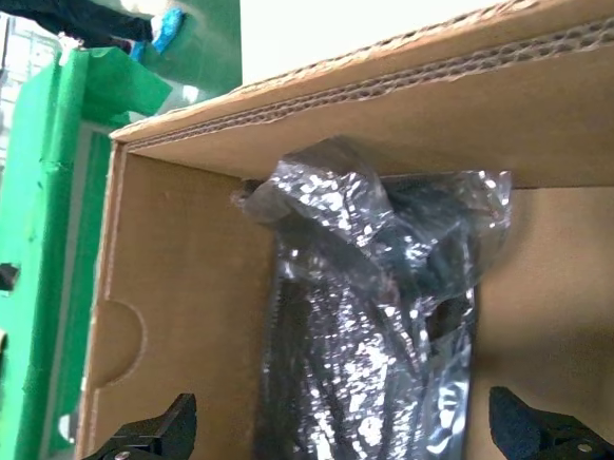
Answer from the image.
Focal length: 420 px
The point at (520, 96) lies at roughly 10.9 centimetres from the camera.
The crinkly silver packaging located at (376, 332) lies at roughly 23.7 centimetres from the camera.
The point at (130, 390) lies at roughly 23.5 centimetres from the camera.
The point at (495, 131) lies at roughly 13.9 centimetres from the camera.
